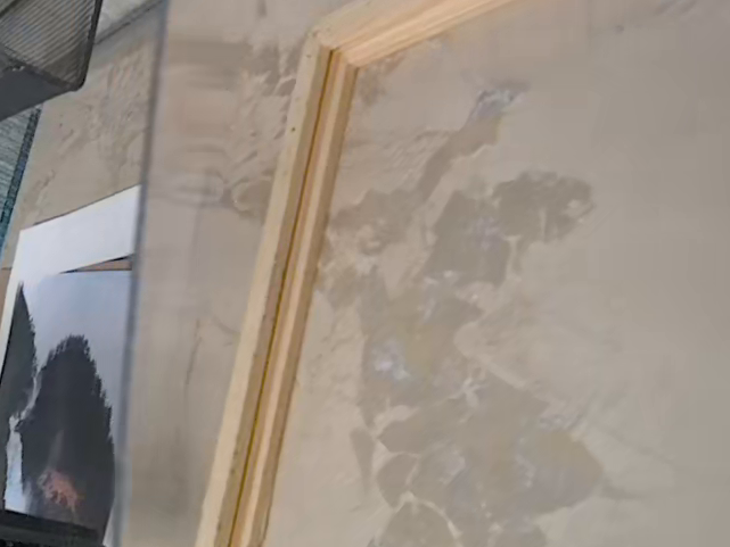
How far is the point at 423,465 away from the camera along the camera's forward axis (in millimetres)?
298

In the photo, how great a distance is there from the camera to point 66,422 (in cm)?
50.0

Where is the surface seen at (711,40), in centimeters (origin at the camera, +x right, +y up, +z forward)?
(9.6, 6.5, 27.9)

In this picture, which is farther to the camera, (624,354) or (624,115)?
(624,115)

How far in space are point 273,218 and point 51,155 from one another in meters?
0.433

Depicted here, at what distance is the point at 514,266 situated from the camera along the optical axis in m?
0.299

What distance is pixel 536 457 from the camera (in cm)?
27.1

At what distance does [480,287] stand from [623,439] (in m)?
0.072

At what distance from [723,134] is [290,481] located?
19.2cm

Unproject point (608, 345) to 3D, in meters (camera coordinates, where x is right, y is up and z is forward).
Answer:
(0.067, -0.021, 0.268)

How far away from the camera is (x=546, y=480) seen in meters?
0.266

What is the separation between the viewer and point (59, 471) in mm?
486

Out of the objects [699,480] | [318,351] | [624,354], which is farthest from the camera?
[318,351]

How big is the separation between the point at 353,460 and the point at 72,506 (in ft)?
0.778

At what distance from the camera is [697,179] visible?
0.268 metres

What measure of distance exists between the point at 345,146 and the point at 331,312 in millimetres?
79

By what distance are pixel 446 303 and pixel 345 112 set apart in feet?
0.396

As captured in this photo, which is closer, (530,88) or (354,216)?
(530,88)

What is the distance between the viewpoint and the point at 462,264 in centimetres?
31.5

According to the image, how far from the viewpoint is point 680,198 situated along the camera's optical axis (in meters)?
0.269

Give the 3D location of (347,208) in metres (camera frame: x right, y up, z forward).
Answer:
(-0.011, 0.028, 0.371)

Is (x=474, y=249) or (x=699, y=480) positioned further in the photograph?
(x=474, y=249)

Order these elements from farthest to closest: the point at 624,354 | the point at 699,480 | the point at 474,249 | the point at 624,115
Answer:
the point at 474,249, the point at 624,115, the point at 624,354, the point at 699,480
